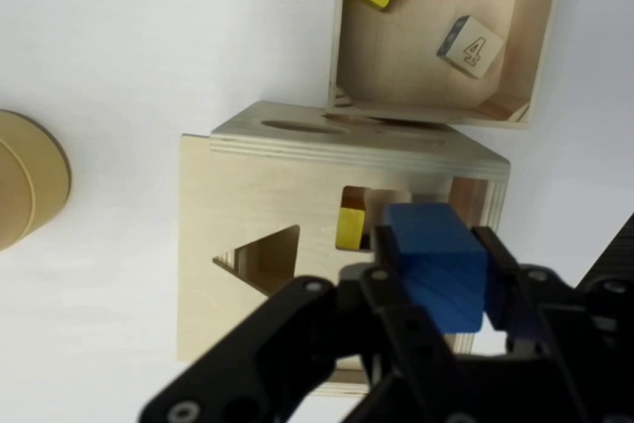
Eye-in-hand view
[request] will need to grip the wooden number cube @ <472, 47>, how wide is it
a) 3.6 centimetres b) 1.9 centimetres
[reply] a
[request] Tell me: the bigger block @ <440, 264> or the wooden number cube @ <472, 47>, which is nearer the camera?
a) the bigger block b) the wooden number cube
[reply] a
[request] How far back from the lens is the blue block @ <439, 228>?
a) 16.1 centimetres b) 11.0 centimetres c) 23.6 centimetres
[reply] a
